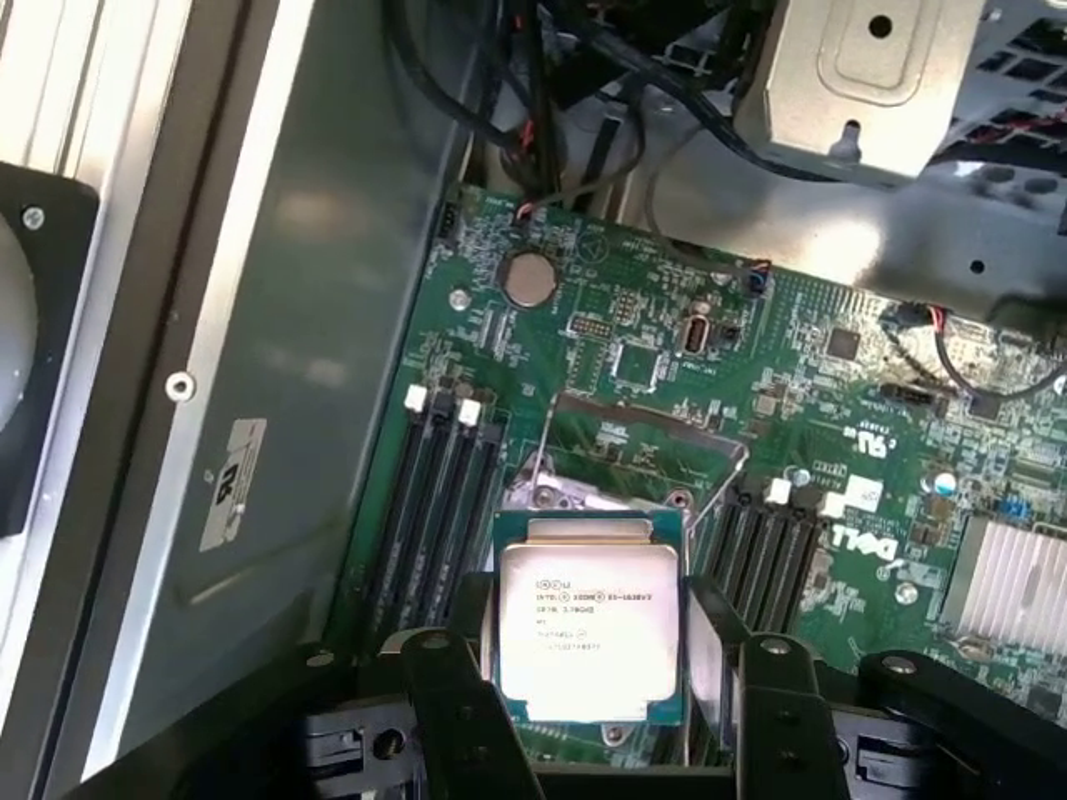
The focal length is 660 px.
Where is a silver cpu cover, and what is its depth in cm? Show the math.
Location: (591, 607)
Edge pixels: (588, 537), (588, 720)
Apparent span = 720 - 537 = 183 px
Real span ~ 3.9 cm
Depth = focal length * real span / apparent span = 660 * 3.9 / 183 = 14.1 cm
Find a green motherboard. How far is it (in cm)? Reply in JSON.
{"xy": [817, 374], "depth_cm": 24.8}
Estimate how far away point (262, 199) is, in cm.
10.5
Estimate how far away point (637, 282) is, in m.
0.25
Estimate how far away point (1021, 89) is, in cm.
20.4
